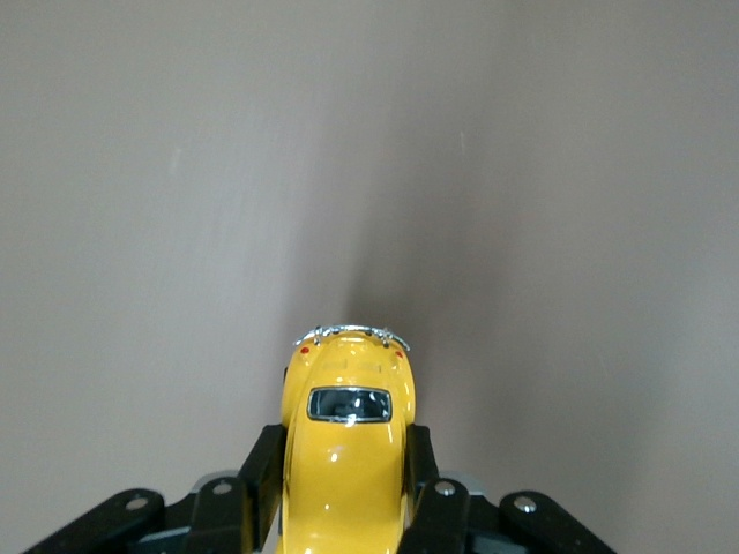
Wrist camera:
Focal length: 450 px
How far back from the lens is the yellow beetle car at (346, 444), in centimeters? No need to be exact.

Roughly 14 cm from the viewpoint.

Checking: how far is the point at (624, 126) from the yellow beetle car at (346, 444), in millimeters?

Looks like 285 mm.

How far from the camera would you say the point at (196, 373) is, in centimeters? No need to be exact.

I'd estimate 28 cm.

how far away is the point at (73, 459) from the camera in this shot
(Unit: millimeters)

Approximately 274 mm.

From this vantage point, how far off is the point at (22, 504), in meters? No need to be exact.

That's 0.27 m.

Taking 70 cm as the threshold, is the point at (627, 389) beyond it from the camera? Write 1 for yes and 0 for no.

0

